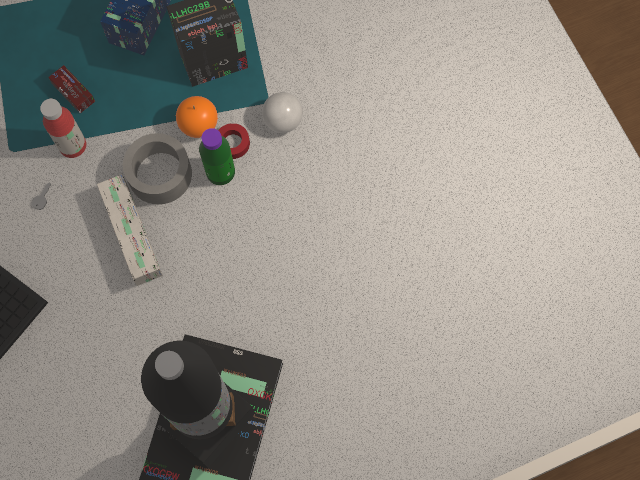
The camera sees the bottle at [187, 389] at a depth of 1.18 meters.
Relative to the camera, the box at [129, 230] sits at a depth of 1.62 meters.
Looking through the camera, the spot at pixel [592, 462] is about 2.39 meters away.
The range from the camera to the spot at pixel [442, 206] is 1.67 meters.
Taking depth into account, the bottle at [187, 389] and the box at [129, 230] are 0.50 meters apart.
Measured from the camera, the spot at pixel [155, 147] is 1.68 meters away.
From where the picture was taken, the spot at pixel [223, 154] is about 1.58 meters away.
The distance of the spot at pixel [423, 114] from the spot at pixel [223, 154] is about 0.36 meters.
